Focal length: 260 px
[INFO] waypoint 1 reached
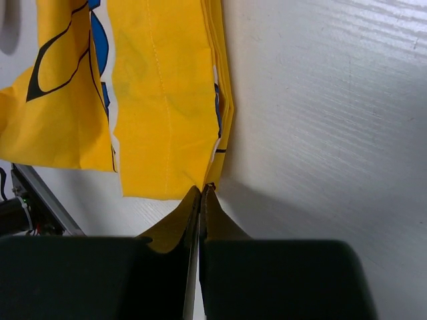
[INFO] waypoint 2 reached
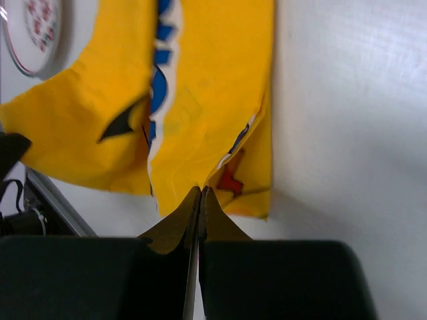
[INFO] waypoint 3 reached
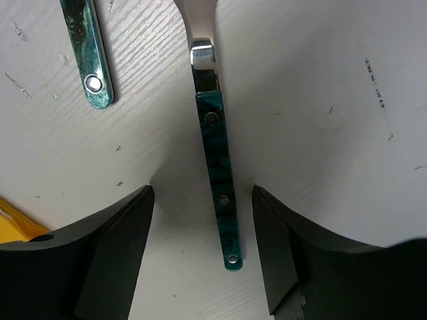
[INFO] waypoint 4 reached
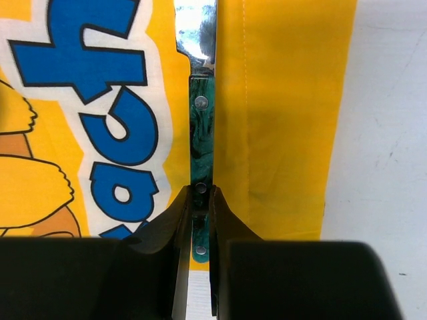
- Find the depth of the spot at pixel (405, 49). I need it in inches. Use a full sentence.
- The scene depth at the spot at pixel (405, 49) is 4.5 in.
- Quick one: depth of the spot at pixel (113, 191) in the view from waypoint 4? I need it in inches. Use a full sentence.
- The z-distance from the camera to the spot at pixel (113, 191) in the view from waypoint 4 is 6.7 in.
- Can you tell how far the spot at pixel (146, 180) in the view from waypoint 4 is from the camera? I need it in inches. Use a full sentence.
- The spot at pixel (146, 180) in the view from waypoint 4 lies at roughly 6.4 in from the camera.
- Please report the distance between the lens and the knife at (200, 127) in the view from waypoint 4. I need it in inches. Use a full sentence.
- Measured from the camera, the knife at (200, 127) in the view from waypoint 4 is 4.9 in away.
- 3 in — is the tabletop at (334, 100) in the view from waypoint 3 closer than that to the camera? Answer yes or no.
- no
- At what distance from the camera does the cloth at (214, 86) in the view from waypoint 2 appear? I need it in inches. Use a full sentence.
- The picture puts the cloth at (214, 86) in the view from waypoint 2 at a depth of 8.4 in.
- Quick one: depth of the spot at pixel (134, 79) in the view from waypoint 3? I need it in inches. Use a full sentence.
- The distance from the camera to the spot at pixel (134, 79) in the view from waypoint 3 is 4.9 in.
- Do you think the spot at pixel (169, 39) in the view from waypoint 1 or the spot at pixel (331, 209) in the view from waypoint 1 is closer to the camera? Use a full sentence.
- Depth-wise, of the spot at pixel (169, 39) in the view from waypoint 1 and the spot at pixel (331, 209) in the view from waypoint 1, the nearer is the spot at pixel (331, 209) in the view from waypoint 1.
